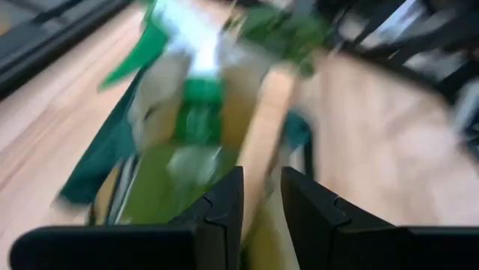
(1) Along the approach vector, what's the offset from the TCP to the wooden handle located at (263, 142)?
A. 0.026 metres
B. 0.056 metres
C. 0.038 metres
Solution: A
